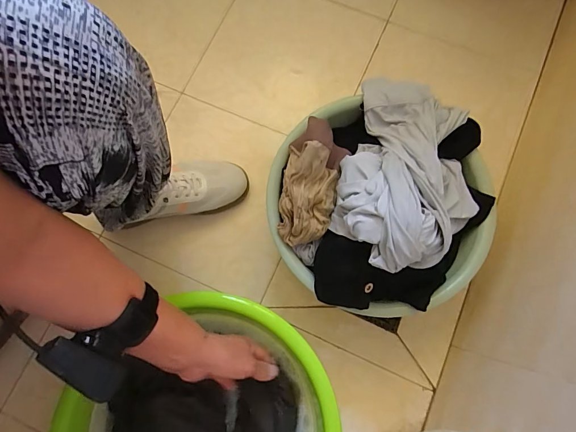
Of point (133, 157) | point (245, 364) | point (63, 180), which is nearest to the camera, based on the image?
point (63, 180)

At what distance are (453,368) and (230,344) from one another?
13.49 inches

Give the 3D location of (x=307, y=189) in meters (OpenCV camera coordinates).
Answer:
(0.024, -0.035, 0.447)

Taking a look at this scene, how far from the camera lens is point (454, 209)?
461mm

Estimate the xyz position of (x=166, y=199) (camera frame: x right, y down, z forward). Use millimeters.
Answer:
(-186, -26, 533)

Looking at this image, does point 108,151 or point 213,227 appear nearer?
point 108,151

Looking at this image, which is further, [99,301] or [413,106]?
[413,106]

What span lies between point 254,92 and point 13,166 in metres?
0.49

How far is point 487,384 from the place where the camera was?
421 millimetres

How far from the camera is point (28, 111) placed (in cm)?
18.9

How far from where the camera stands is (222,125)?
0.64 meters

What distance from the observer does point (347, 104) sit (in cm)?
51.4

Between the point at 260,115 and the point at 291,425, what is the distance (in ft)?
1.66

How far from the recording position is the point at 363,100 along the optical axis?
0.51 metres

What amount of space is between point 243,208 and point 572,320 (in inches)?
18.17

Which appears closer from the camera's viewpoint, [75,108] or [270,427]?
[75,108]

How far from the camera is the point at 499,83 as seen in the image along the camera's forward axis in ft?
2.16

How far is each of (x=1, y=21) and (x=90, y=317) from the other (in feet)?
0.75

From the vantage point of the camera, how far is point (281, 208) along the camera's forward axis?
1.513 ft

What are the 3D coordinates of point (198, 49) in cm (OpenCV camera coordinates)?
(-17.6, -32.7, 68.6)

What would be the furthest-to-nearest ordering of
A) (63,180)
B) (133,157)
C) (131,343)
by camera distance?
(131,343)
(133,157)
(63,180)

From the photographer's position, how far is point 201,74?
2.192 feet

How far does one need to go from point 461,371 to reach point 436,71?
525 millimetres
